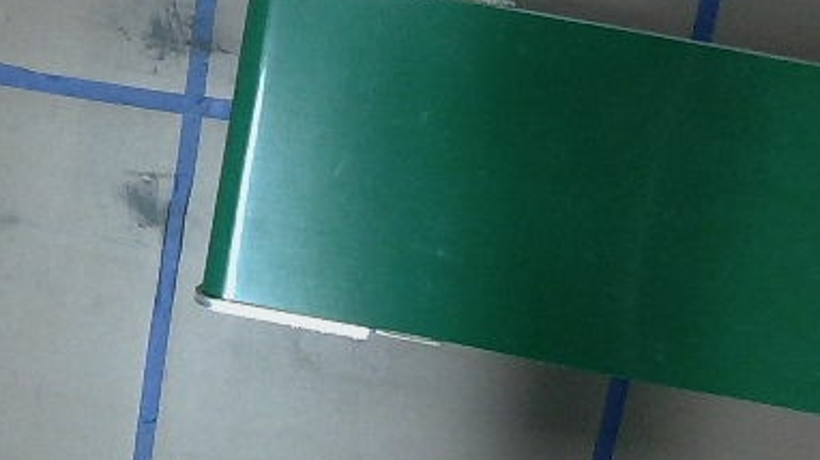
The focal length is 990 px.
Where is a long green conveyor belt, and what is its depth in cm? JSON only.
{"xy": [683, 213], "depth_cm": 42.2}
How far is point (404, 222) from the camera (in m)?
0.432
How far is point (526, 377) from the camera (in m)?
0.514
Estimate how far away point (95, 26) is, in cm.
49.9
